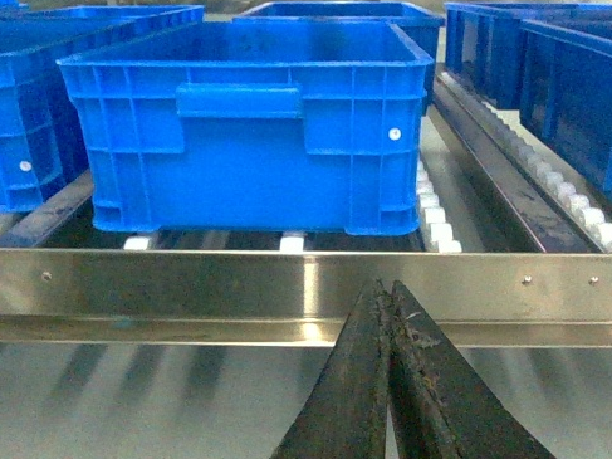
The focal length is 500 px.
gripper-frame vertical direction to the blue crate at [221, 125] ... down
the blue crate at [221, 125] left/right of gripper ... left
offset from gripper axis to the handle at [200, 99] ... left 124 mm / down 75 mm
